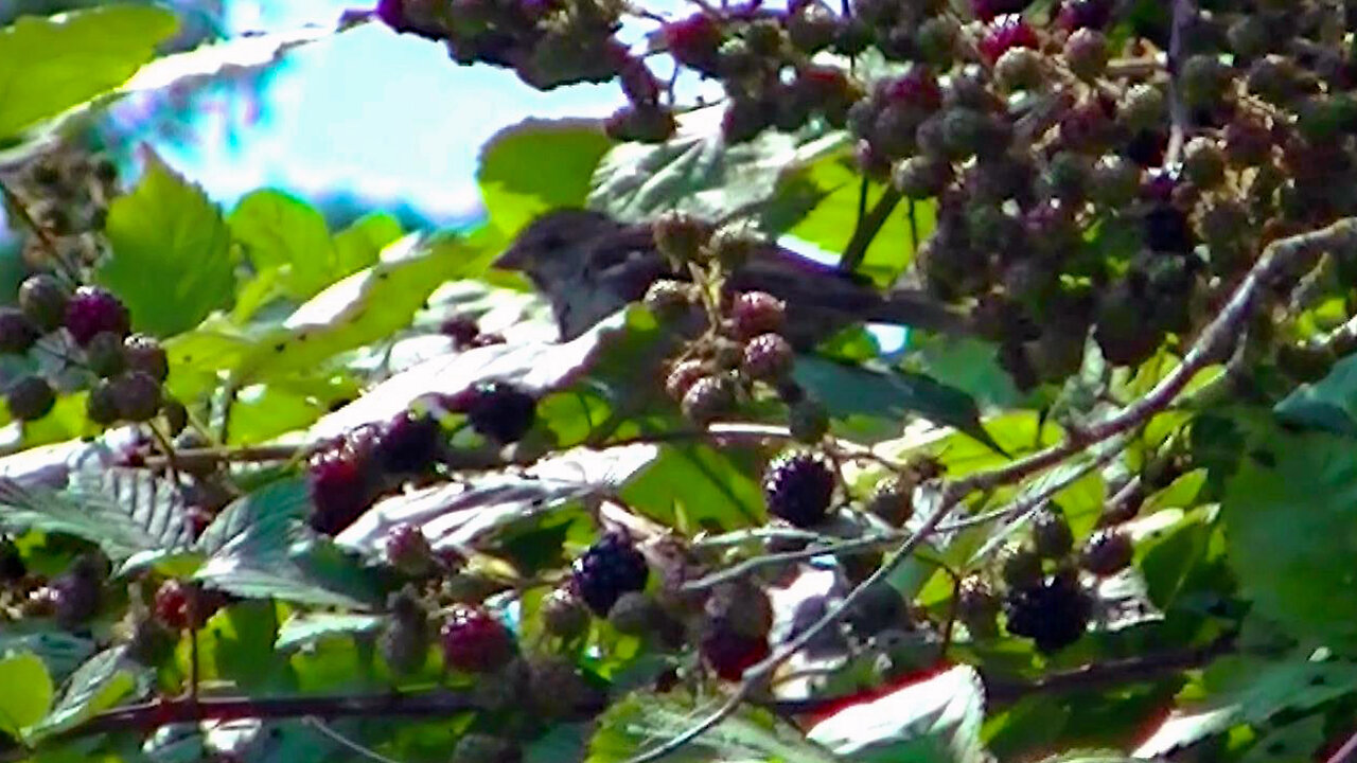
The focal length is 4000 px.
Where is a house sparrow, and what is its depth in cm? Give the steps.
Location: (633, 262)
Endpoints: (503, 254), (967, 319)
Apparent span = sqrt((967 - 503)^2 + (319 - 254)^2) = 469 px
Actual span: about 12.3 cm
Distance from the camera = focal length * actual span / apparent span = 4000 * 12.3 / 469 = 104.9 cm
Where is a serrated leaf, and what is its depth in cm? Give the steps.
Location: (701, 172)
Endpoints: (589, 193), (844, 139)
Apparent span = sqrt((844 - 589)^2 + (193 - 139)^2) = 261 px
Actual span: about 6.8 cm
Distance from the camera = focal length * actual span / apparent span = 4000 * 6.8 / 261 = 104.2 cm
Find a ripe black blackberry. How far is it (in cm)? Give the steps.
Location: (497, 410)
Endpoints: (448, 398), (536, 420)
Apparent span = sqrt((536 - 448)^2 + (420 - 398)^2) = 91 px
Actual span: about 2.3 cm
Distance from the camera = focal length * actual span / apparent span = 4000 * 2.3 / 91 = 101.1 cm
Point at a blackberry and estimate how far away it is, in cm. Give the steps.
Location: (1050, 611)
Endpoints: (1007, 621), (1091, 603)
Apparent span = sqrt((1091 - 1007)^2 + (621 - 603)^2) = 86 px
Actual span: about 2.0 cm
Distance from the camera = focal length * actual span / apparent span = 4000 * 2.0 / 86 = 93.0 cm
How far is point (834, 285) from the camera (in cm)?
104.5
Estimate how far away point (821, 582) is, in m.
0.981
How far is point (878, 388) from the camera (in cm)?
101.0
